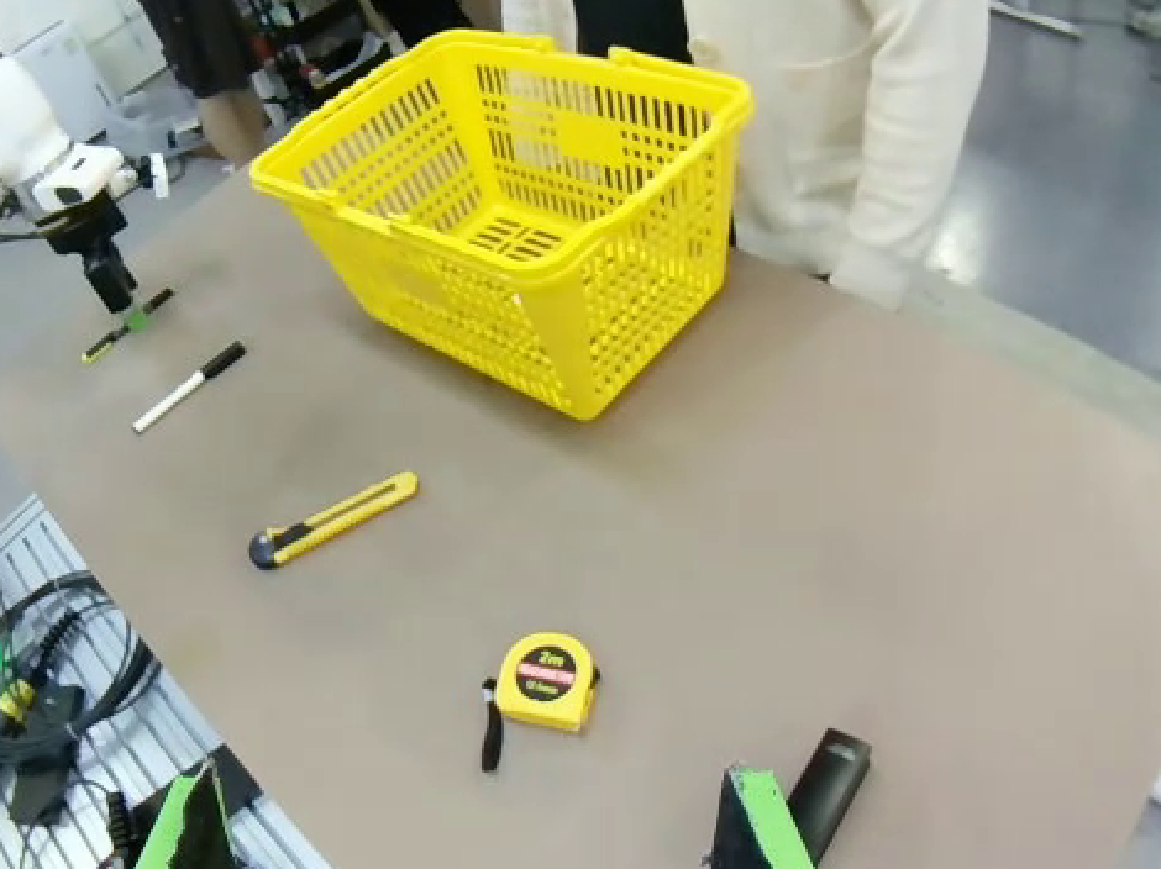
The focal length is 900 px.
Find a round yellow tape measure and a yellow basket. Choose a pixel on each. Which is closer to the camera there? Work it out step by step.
Round yellow tape measure: at (547, 677), depth ≈ 54.6 cm
Yellow basket: at (519, 201), depth ≈ 85.6 cm
Comparison: 54.6 < 85.6
Answer: round yellow tape measure
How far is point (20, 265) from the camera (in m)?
3.346
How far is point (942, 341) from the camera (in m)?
0.629
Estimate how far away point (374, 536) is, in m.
0.683
